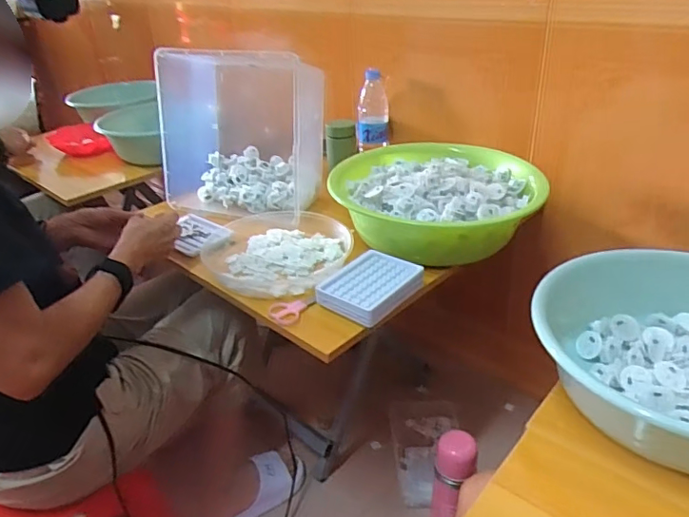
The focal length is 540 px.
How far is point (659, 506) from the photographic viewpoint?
0.477 metres

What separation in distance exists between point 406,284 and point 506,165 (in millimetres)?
309

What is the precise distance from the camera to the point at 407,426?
1.126 m

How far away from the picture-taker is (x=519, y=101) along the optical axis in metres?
0.896

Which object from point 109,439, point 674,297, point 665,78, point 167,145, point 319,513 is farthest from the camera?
point 319,513

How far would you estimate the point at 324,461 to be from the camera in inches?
40.43

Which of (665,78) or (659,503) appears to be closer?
(659,503)

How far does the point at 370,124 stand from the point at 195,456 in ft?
2.255

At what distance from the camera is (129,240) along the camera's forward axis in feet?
2.265

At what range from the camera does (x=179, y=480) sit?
0.835 meters

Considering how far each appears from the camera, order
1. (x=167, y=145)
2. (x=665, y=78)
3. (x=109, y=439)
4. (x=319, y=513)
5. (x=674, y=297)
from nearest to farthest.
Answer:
(x=674, y=297)
(x=109, y=439)
(x=665, y=78)
(x=167, y=145)
(x=319, y=513)

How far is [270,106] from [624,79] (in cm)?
56.9

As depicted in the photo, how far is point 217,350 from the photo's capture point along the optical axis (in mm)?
878

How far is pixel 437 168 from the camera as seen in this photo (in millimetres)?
833

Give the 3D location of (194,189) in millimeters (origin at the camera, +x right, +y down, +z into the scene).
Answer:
(-275, -127, 983)

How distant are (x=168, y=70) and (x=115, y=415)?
21.00 inches

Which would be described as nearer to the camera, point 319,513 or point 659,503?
point 659,503

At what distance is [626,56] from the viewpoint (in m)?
0.782

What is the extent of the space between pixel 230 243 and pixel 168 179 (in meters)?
0.189

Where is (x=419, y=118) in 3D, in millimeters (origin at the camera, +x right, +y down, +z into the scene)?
(143, -269, 1024)

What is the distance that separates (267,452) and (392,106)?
710 millimetres

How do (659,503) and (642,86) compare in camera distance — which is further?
(642,86)

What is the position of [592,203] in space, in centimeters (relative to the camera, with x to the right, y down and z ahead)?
(41.6, -9.2, 89.7)
